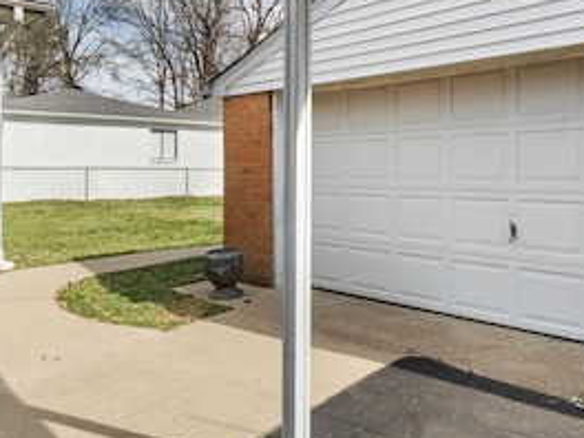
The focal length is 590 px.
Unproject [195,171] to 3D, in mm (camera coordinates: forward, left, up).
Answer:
(20791, 3244, 1748)

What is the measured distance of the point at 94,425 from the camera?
3568mm

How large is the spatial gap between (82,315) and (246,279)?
2.11m

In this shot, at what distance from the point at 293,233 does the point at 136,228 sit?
10288 millimetres

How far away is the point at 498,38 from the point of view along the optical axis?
483cm

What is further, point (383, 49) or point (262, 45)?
point (262, 45)

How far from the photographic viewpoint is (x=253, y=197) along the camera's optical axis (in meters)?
7.32

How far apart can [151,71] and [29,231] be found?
2172cm

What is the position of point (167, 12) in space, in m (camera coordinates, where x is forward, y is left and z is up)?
(30.40, 6.32, 10.80)

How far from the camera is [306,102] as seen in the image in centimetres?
278

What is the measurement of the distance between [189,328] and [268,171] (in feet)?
7.51

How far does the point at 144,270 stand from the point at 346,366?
14.7 feet

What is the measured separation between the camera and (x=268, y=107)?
706 cm

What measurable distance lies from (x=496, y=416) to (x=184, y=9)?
2926cm

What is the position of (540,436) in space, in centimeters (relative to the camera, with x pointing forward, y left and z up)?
(329, -140, -119)

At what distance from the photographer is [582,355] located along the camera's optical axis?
4635 millimetres

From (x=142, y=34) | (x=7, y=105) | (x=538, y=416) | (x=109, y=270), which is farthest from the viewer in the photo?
(x=142, y=34)

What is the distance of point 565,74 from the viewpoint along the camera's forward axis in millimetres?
4914

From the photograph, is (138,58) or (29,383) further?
(138,58)

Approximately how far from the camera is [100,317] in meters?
5.91

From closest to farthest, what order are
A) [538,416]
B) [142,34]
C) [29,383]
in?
1. [538,416]
2. [29,383]
3. [142,34]

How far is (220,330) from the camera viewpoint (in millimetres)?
5468

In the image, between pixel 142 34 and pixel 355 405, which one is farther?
pixel 142 34
